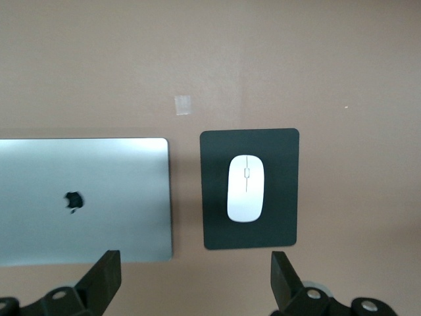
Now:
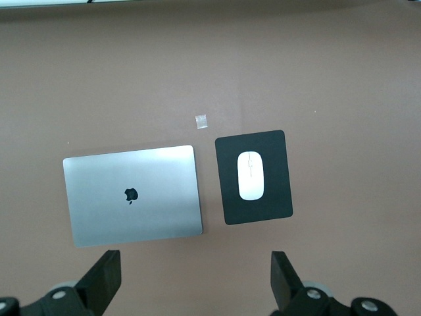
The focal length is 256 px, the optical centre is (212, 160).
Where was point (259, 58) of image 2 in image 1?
[277, 19]
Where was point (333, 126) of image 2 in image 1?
[367, 130]
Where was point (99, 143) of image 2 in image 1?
[29, 122]
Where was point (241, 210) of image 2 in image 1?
[228, 233]
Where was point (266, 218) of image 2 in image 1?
[259, 246]
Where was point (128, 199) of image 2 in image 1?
[70, 206]
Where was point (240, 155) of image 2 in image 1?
[234, 158]
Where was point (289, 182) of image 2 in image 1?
[296, 201]
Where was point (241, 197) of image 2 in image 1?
[230, 217]
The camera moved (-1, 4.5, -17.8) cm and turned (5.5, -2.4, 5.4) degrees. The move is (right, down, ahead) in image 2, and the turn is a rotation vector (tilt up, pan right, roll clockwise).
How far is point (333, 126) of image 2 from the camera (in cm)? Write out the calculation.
Same point in image 1: (367, 130)
Lens distortion: small
Corrected for the turn = (367, 130) rotated by (-5.5, 2.4, -5.4) degrees = (378, 139)
Disparity in x = 378 − 333 = 45 px
Pixels from centre = 378 − 212 = 166 px
Depth = (focal length × move right − pixels from centre × move ahead) / disparity = (256 × (-1) − 166 × (-17.8)) / 45 = (-256 − (-2954.8)) / 45 = 2698.8 / 45 = 60.0 cm
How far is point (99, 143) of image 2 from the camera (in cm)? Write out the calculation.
Same point in image 1: (29, 122)
Lens distortion: small
Corrected for the turn = (29, 122) rotated by (-5.5, 2.4, -5.4) degrees = (44, 164)
Disparity in x = 44 − 99 = -55 px
Pixels from centre = 44 − 212 = -168 px
Depth = (focal length × move right − pixels from centre × move ahead) / disparity = (256 × (-1) − (-168) × (-17.8)) / (-55) = (-256 − 2990.4) / (-55) = -3246.4 / (-55) = 59.0 cm
